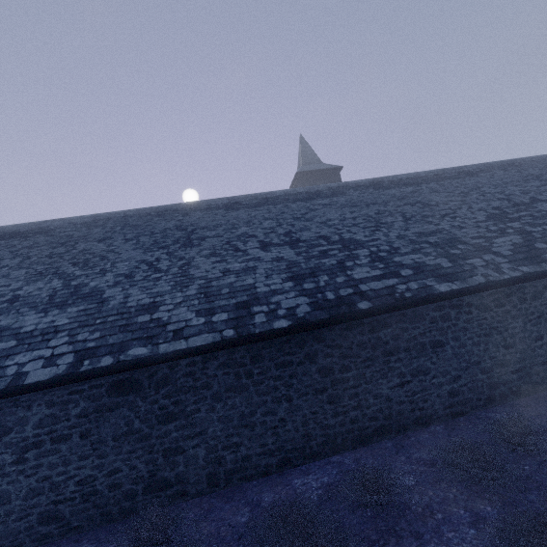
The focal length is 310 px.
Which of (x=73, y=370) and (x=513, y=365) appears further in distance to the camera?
(x=513, y=365)

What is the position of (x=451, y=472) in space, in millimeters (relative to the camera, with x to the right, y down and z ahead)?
(2784, 3098, 4655)

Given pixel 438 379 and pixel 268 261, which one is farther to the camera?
pixel 268 261

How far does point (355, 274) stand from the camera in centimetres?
830

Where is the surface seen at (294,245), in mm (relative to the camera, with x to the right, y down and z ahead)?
(694, -898, 9994)

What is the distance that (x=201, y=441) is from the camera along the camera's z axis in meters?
6.22

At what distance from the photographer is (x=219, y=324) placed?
6.95 m

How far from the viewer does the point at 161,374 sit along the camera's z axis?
638cm

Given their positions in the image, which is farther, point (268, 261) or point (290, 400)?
point (268, 261)

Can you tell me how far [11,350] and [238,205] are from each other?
30.8 feet

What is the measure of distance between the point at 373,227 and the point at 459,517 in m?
8.63

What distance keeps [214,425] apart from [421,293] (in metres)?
5.59

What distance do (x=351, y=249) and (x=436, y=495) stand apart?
21.3 feet

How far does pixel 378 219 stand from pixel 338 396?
7.22m

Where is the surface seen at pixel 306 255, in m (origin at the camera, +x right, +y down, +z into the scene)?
(1.00, -0.55, 9.37)

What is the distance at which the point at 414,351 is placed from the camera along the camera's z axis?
7181 millimetres

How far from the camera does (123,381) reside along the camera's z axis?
626cm

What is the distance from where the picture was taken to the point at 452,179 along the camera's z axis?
49.5 feet

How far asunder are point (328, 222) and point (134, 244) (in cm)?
693

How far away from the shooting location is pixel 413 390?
6993 millimetres

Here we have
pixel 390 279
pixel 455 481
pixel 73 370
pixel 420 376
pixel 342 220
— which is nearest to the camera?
pixel 455 481

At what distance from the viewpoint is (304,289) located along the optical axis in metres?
7.85

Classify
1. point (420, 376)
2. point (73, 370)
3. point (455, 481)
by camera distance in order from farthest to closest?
point (420, 376) → point (73, 370) → point (455, 481)
